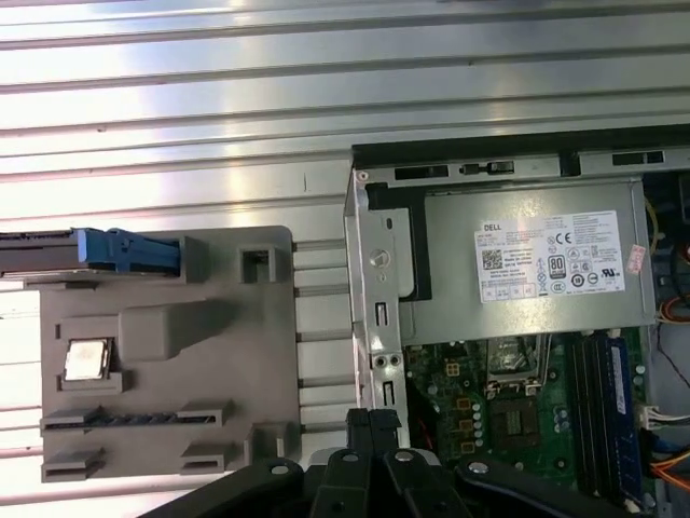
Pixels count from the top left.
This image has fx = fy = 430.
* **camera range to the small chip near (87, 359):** 0.353 m
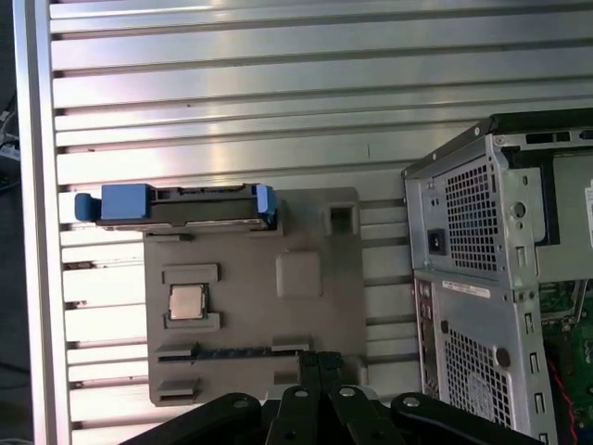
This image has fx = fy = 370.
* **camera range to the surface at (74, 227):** 0.377 m
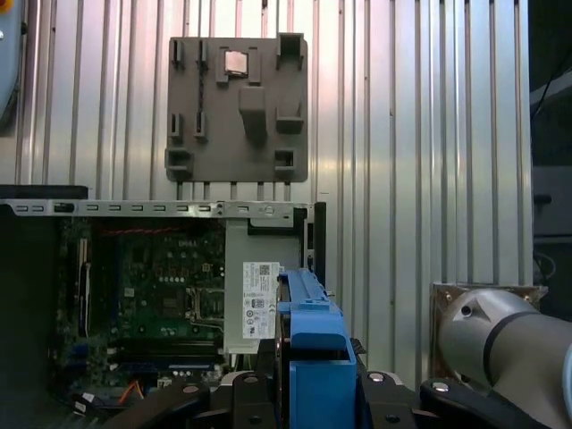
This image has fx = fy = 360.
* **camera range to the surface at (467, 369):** 0.464 m
